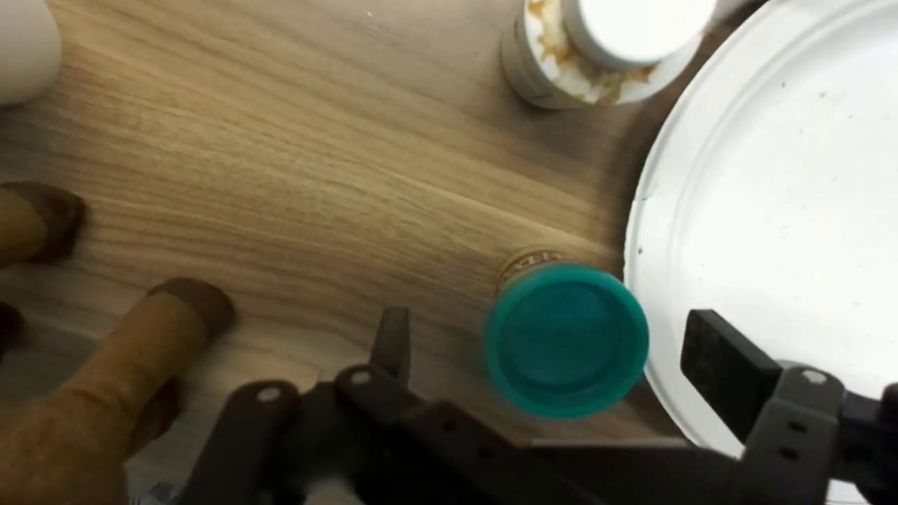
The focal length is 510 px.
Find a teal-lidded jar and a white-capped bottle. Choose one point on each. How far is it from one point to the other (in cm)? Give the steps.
Teal-lidded jar: at (566, 340), depth ≈ 17.2 cm
White-capped bottle: at (607, 59), depth ≈ 10.4 cm
Difference across the image ≈ 6.8 cm
Depth difference = 17.2 - 10.4 = 6.8 cm
Distance = √(difference across the image² + depth difference²) = √(6.8² + 6.8²) = 9.6 cm
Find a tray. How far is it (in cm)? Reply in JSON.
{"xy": [793, 210], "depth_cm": 20.1}
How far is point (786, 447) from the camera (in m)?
0.086
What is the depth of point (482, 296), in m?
0.213
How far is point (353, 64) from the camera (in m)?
0.190
